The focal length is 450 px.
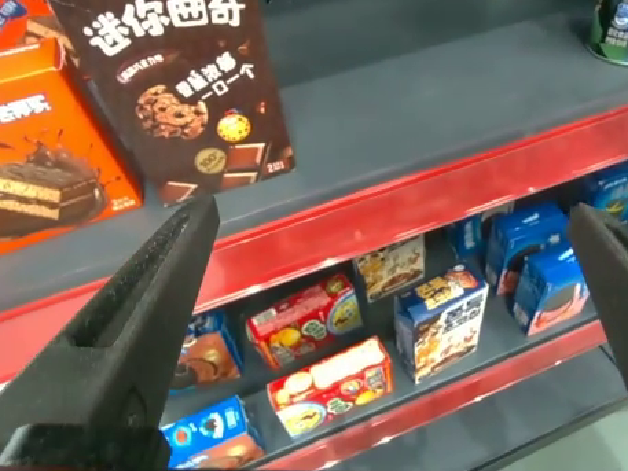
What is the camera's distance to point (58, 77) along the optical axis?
0.726 feet

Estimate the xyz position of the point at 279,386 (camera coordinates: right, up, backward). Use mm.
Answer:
(-39, -179, -546)

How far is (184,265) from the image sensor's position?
10.7 centimetres

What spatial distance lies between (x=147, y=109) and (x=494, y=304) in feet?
1.798

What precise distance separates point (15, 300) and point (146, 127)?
11.8 centimetres

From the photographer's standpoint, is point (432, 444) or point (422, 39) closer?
point (422, 39)

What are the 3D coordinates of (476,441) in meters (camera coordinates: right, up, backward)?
(0.312, -0.396, -0.842)

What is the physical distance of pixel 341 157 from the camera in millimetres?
299

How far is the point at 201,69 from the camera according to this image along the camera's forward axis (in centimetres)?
22.7

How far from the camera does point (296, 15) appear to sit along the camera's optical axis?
1.499ft

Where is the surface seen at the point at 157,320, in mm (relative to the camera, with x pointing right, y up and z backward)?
(-31, -17, -93)

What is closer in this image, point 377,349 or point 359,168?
point 359,168

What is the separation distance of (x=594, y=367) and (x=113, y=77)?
99.8cm

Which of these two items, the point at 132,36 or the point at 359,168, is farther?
the point at 359,168

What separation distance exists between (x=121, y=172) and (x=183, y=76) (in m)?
0.073

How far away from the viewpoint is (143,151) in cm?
25.3

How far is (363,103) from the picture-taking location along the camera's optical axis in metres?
0.340

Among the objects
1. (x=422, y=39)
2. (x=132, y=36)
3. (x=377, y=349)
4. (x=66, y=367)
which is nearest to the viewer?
(x=66, y=367)

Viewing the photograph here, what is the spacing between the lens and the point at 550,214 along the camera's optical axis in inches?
23.34

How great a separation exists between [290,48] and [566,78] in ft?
0.761

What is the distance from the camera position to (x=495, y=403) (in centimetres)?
87.6

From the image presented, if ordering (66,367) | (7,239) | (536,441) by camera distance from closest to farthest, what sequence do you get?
(66,367) < (7,239) < (536,441)

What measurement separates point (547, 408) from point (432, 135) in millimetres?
780
